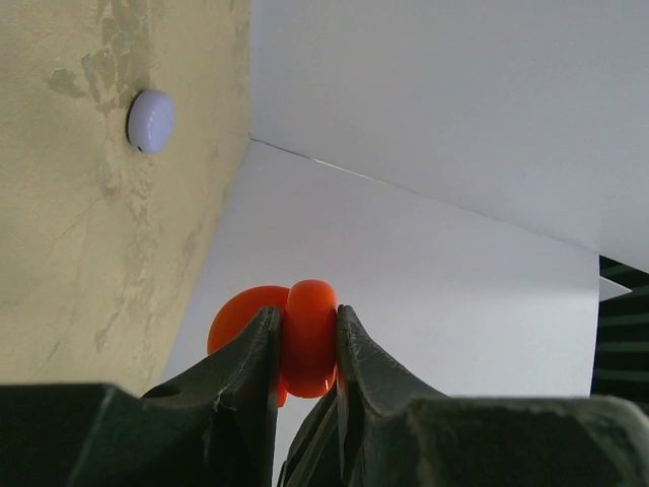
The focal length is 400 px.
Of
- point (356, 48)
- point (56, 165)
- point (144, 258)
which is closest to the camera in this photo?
point (56, 165)

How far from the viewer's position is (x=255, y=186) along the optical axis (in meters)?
0.855

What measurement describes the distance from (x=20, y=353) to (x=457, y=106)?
0.651 m

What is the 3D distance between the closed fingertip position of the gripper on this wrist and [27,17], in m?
0.180

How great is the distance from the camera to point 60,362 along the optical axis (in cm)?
30.1

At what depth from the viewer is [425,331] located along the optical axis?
84.6 cm

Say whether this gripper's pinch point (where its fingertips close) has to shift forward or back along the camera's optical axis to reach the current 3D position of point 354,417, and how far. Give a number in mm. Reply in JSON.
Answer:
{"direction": "back", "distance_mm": 73}

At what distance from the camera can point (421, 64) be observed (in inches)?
23.23

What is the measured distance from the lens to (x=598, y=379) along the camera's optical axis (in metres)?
2.176

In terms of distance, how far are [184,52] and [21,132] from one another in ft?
0.675

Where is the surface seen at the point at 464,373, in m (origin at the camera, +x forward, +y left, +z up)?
(0.842, -0.290, -0.272)

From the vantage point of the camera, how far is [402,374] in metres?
0.085

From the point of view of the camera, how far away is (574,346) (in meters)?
0.922

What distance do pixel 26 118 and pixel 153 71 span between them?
0.139 meters

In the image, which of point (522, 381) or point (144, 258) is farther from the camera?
point (522, 381)

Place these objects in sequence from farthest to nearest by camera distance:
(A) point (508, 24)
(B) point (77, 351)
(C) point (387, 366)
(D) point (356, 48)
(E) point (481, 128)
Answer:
(E) point (481, 128), (D) point (356, 48), (A) point (508, 24), (B) point (77, 351), (C) point (387, 366)

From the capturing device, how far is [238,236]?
2.662 feet

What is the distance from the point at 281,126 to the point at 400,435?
82.5 centimetres

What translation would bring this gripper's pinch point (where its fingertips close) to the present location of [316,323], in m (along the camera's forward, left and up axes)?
(-0.010, -0.004, -0.002)

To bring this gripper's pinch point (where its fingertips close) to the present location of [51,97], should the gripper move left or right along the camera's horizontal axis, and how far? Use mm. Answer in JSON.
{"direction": "left", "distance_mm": 137}

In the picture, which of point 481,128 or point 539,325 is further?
point 539,325

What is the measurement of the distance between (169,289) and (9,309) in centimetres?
35.1

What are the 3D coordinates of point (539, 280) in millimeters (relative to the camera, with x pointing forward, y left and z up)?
(945, -507, -81)

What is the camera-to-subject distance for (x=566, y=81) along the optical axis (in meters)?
0.561

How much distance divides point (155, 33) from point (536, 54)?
487 mm

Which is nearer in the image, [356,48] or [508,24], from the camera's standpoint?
[508,24]

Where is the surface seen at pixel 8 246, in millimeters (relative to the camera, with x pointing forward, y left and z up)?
(205, 169, 0)
